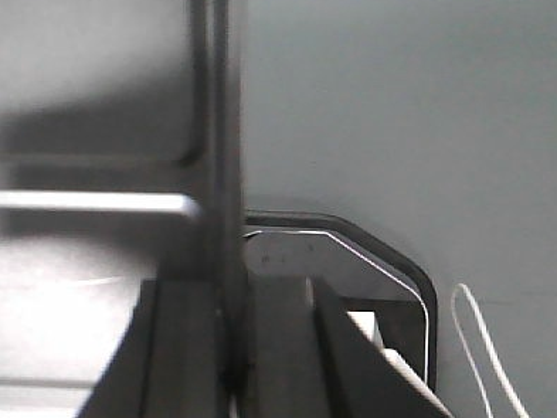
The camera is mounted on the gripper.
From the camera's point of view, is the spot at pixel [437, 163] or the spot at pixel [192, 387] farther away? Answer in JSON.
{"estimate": "spot at pixel [437, 163]"}
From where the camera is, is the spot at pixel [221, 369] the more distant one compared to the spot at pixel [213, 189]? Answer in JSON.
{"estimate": false}
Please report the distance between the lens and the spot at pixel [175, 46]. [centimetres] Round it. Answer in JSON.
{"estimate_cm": 13}
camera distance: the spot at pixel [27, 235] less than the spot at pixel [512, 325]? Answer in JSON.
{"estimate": true}
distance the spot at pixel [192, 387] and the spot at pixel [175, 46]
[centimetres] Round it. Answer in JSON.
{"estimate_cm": 7}
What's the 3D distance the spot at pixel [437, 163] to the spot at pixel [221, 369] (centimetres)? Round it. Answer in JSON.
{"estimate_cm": 89}
